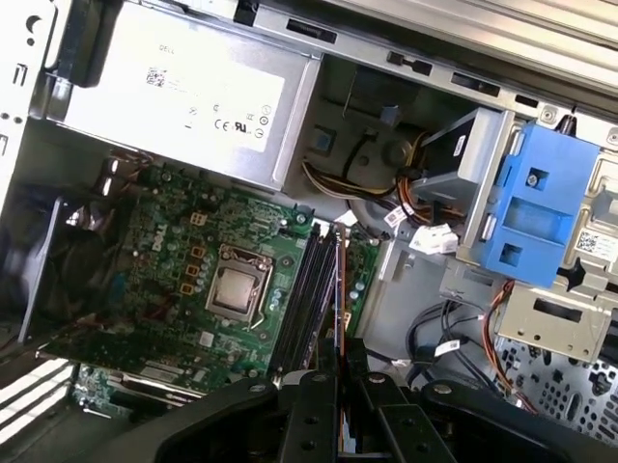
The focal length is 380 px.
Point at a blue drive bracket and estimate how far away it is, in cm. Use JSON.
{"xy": [542, 183], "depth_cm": 20.7}
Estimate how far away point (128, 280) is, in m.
0.365
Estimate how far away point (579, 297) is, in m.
0.218
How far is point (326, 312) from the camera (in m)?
0.358
